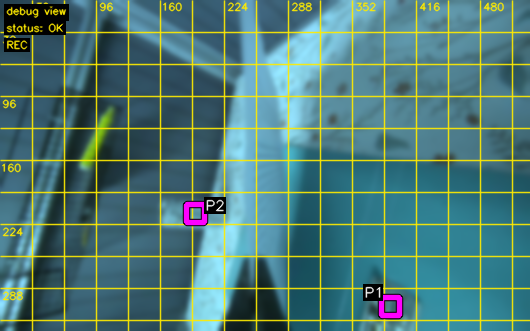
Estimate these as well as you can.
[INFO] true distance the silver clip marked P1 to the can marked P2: 35.5 cm
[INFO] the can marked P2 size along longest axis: 14.9 cm
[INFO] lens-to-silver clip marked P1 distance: 16.2 cm
